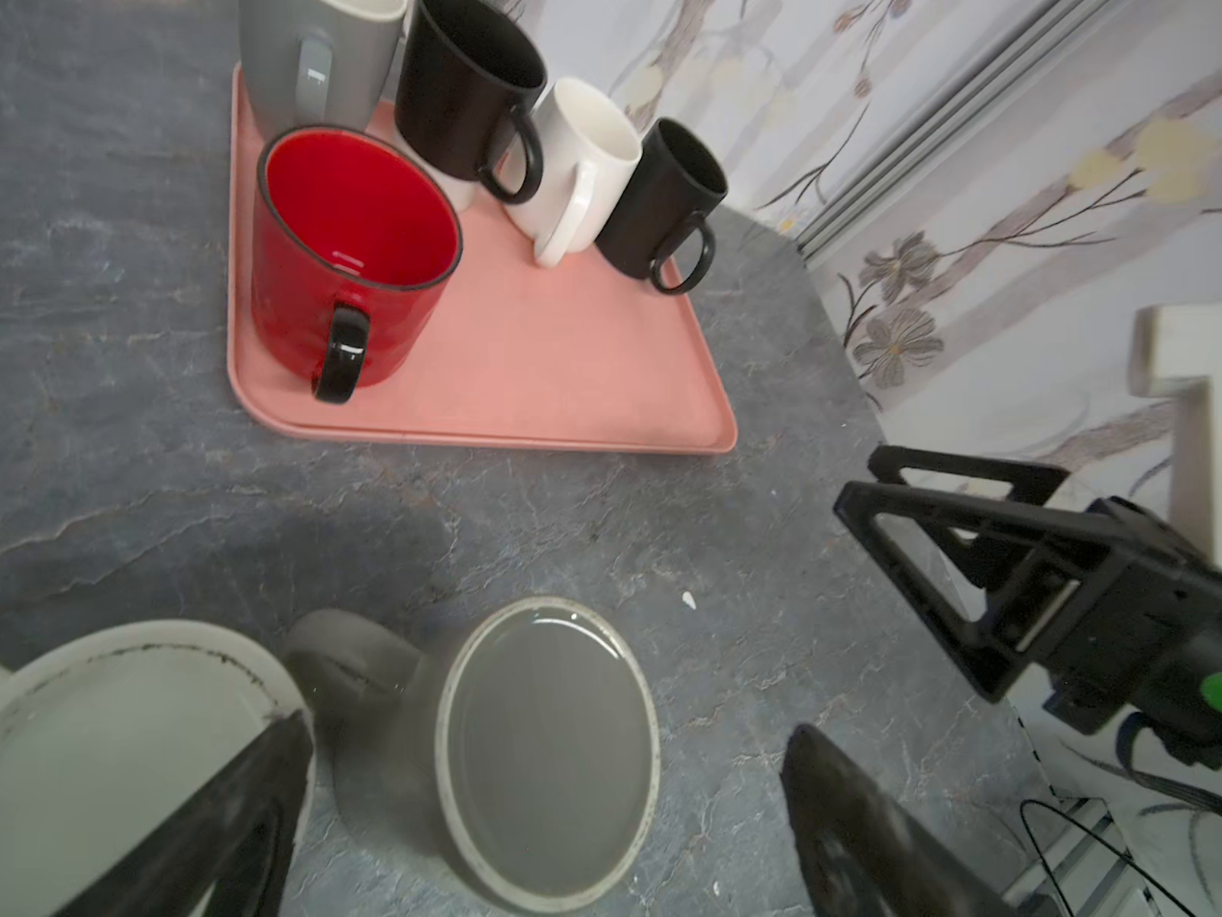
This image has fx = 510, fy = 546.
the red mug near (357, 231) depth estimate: 27.7 cm
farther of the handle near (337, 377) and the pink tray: The pink tray
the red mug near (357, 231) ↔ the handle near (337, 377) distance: 11.1 cm
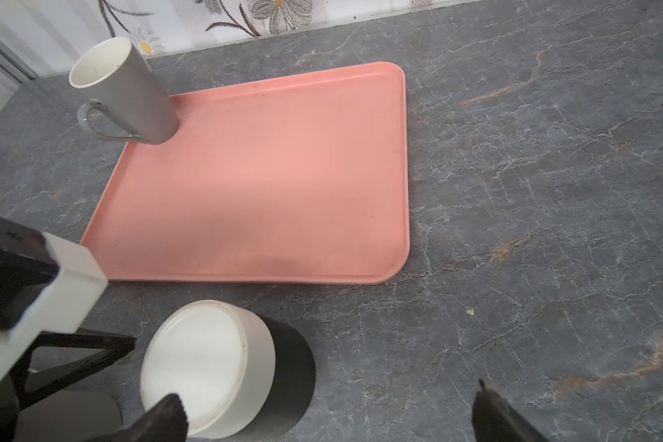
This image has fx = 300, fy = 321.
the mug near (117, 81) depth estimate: 33.7 cm
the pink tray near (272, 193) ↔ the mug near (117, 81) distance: 20.9 cm
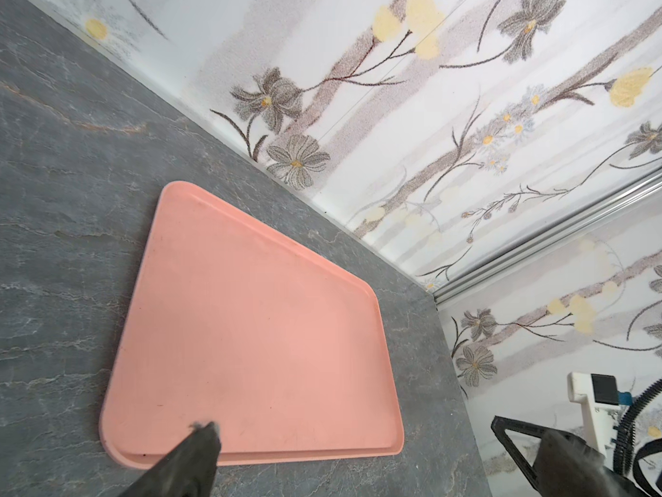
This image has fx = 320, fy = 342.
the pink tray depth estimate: 34.9 cm
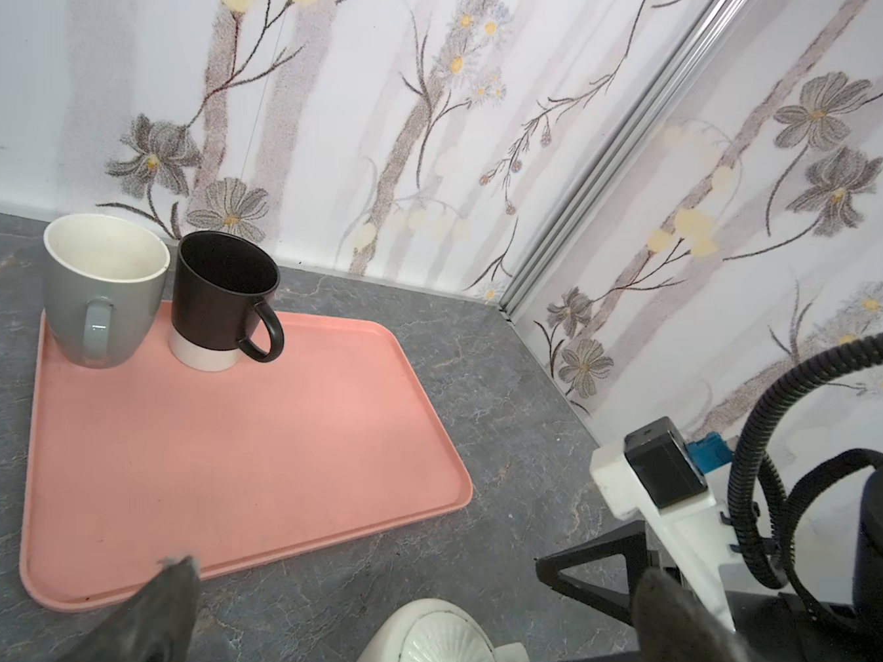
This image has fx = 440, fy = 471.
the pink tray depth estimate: 38.3 cm
